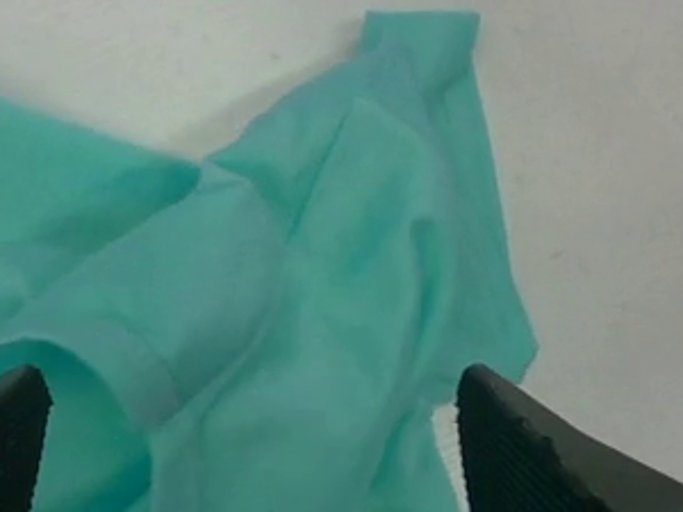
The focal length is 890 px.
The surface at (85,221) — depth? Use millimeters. It's 326mm away.
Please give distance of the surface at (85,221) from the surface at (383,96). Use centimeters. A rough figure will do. roughly 12cm
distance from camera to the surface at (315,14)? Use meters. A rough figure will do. About 0.37m.
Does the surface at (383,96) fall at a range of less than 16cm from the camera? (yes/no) No.
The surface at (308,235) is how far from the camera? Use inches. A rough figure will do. It's roughly 11in from the lens.
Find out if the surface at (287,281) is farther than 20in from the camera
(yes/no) No.
